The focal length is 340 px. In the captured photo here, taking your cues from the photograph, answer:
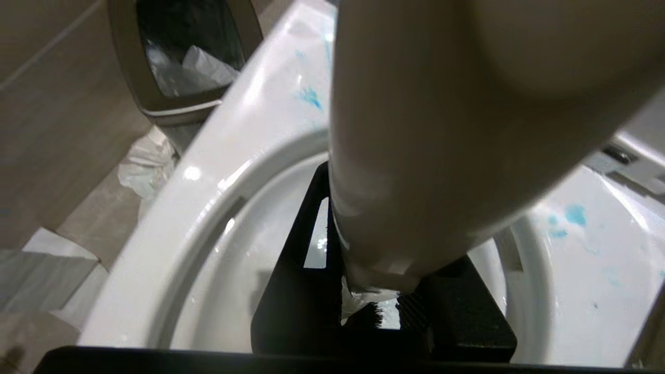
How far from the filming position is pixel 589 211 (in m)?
0.280

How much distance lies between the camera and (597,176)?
11.26 inches

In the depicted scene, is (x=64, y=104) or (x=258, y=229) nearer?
(x=258, y=229)

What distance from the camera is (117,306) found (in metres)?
0.230

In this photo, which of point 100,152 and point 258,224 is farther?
point 100,152

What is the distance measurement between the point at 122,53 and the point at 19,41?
12.1 cm

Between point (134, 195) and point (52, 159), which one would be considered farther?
point (134, 195)

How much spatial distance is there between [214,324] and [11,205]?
0.477 m

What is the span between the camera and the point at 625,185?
0.285 meters

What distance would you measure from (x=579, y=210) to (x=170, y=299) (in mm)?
339

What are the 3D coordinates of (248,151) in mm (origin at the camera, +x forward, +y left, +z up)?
(266, 69, 29)

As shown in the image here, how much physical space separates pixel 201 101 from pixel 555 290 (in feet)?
1.356

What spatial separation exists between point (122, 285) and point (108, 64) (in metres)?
0.437

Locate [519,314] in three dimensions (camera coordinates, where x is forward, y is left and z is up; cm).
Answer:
(30.1, -16.9, -11.5)

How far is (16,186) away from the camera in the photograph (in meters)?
0.519

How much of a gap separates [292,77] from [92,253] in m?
0.595

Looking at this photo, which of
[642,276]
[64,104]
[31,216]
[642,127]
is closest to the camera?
[642,127]

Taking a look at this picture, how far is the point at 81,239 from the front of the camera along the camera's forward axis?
637 mm

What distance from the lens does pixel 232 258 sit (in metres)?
0.324

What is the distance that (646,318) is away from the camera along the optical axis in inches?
10.43

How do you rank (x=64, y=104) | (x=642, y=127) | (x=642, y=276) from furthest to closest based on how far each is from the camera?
1. (x=64, y=104)
2. (x=642, y=276)
3. (x=642, y=127)

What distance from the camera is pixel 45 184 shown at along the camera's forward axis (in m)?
0.560

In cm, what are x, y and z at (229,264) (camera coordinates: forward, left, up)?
(32.3, 10.2, -7.5)
